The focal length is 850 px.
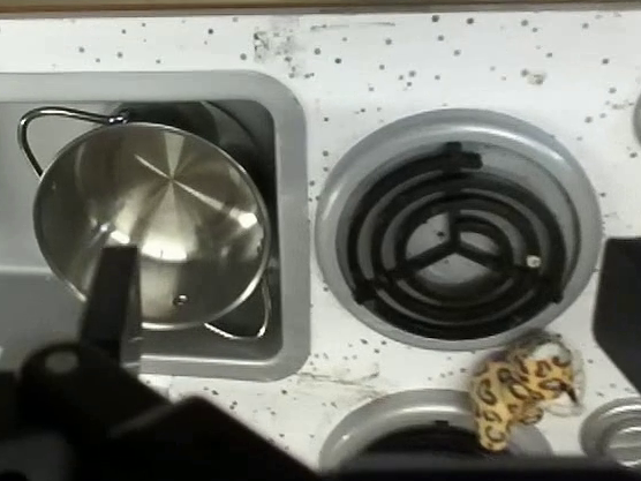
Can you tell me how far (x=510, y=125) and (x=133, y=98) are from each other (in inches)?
6.80

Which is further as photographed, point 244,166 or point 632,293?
point 244,166

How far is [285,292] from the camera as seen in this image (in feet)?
1.485

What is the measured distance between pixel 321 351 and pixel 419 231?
99mm

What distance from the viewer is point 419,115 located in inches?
15.09

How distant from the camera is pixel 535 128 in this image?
38.4cm

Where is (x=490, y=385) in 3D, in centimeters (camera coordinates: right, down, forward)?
(8.6, 7.4, 45.4)

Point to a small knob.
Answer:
(631, 436)

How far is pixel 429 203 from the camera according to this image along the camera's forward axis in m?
0.398

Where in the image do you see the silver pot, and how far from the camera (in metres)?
[156, 219], 0.443 metres

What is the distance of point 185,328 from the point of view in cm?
47.6

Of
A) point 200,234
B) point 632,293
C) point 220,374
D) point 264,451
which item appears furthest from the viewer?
point 200,234

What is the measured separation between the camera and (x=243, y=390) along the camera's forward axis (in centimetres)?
11.4

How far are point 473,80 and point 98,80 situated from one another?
17.2cm

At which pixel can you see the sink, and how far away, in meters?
[293, 242], 0.434 meters

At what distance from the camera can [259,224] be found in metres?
0.432

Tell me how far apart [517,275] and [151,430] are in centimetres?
32.9

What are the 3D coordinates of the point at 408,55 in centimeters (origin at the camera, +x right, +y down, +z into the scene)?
(3.8, -8.1, 37.0)

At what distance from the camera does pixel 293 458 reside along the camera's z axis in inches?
3.69

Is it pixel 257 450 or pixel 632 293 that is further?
pixel 632 293
